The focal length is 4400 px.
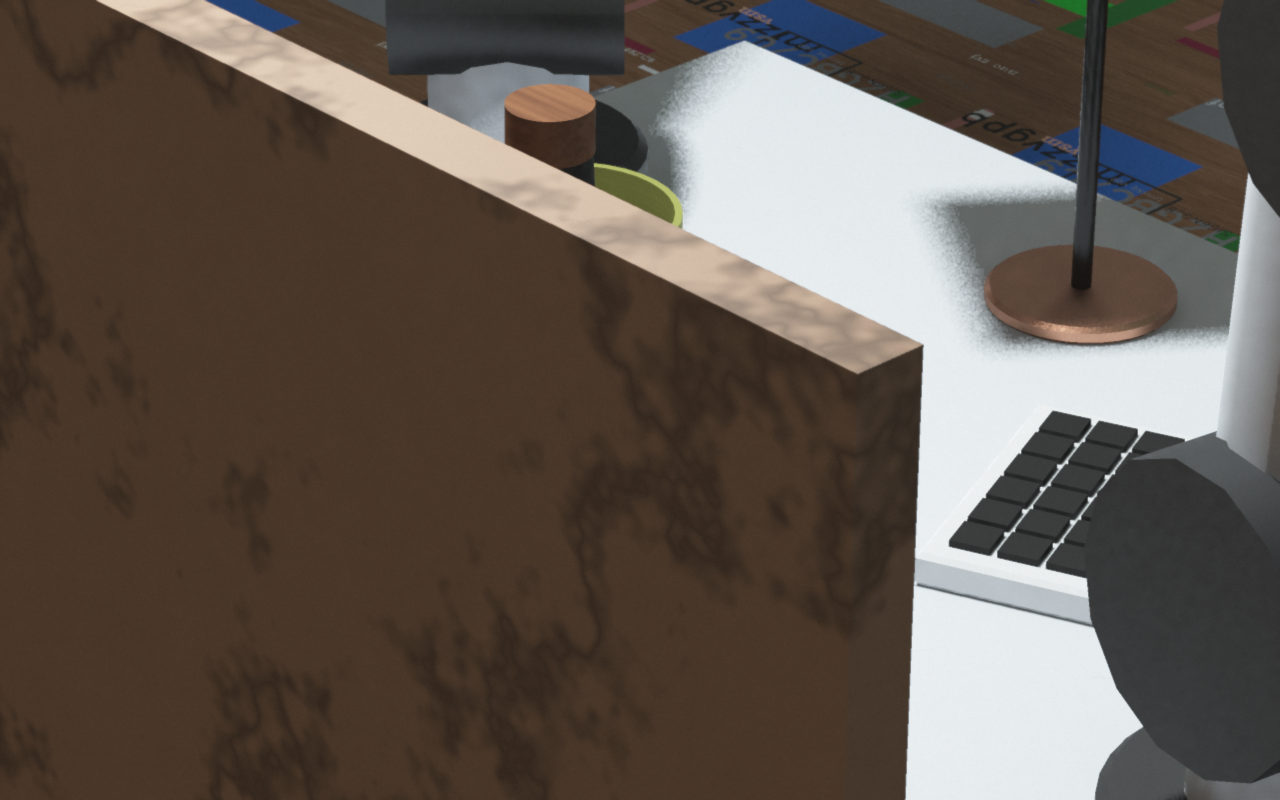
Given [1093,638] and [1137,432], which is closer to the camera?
[1093,638]

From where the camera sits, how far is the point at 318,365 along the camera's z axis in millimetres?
1080

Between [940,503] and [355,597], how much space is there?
0.61 m

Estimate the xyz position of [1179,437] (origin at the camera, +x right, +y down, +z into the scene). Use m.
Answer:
(0.208, 0.014, 1.699)

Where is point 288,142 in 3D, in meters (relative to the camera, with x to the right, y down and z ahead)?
(-0.084, -0.062, 1.058)

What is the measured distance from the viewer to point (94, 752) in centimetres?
122.7

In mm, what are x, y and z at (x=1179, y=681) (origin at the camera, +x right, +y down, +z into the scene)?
(170, 89, 1385)

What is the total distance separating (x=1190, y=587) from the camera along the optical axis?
136.7cm

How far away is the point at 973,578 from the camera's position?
1.61 metres

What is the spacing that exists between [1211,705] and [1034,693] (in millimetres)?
192

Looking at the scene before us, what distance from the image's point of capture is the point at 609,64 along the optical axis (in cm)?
183.2

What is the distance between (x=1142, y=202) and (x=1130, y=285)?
6.067 ft

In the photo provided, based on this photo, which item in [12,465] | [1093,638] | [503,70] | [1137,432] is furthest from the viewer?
[503,70]

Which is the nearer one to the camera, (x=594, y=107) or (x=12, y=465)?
(x=12, y=465)

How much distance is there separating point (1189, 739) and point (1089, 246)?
458 millimetres

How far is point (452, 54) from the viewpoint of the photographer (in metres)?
1.82

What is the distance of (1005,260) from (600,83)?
6.693 feet

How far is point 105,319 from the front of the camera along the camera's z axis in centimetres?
114.8

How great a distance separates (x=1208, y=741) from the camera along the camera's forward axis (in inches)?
54.32

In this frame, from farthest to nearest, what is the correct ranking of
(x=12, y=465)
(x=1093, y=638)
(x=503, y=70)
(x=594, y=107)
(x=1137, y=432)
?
(x=503, y=70) → (x=1137, y=432) → (x=1093, y=638) → (x=594, y=107) → (x=12, y=465)

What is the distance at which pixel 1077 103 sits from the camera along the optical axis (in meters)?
3.83

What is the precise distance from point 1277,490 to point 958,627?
0.28m

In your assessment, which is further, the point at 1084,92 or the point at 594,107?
the point at 1084,92
